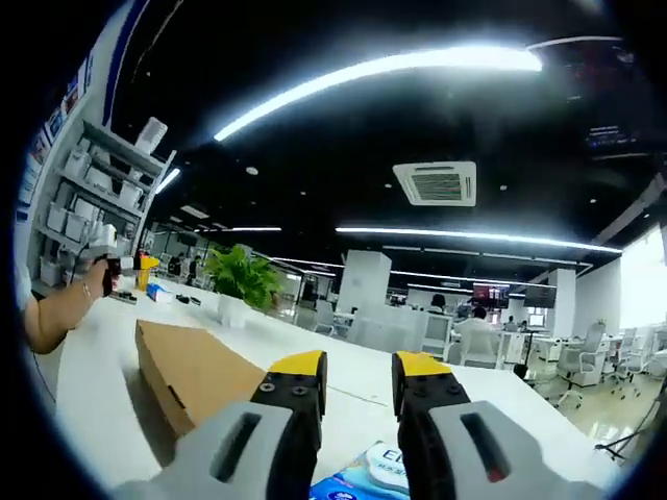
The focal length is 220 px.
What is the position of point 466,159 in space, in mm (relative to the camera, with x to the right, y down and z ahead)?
(1239, -1013, 1970)

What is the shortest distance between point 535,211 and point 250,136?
4.281 meters

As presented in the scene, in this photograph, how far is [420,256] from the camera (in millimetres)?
5099

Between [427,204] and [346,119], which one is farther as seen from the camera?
[427,204]

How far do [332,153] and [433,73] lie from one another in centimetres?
162.0

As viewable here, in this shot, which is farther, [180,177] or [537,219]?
[180,177]

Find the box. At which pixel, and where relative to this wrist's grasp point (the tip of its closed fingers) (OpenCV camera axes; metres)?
(198,367), offset (-0.288, 0.151, 0.159)

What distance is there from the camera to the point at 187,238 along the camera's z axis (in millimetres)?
4641

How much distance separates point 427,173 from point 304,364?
2.538 metres

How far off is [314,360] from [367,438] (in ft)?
0.988

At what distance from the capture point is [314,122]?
2.115m

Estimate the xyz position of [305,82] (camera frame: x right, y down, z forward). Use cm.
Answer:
(-40.7, -154.4, 150.0)

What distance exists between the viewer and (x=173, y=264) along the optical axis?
14.248 feet

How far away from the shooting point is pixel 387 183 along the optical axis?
117.70 inches

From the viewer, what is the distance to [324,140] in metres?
2.374

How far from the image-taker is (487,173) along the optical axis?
7.164 ft

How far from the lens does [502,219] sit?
2.942m

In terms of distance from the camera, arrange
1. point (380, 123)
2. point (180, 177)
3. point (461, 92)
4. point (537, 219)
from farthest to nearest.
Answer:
1. point (180, 177)
2. point (537, 219)
3. point (380, 123)
4. point (461, 92)
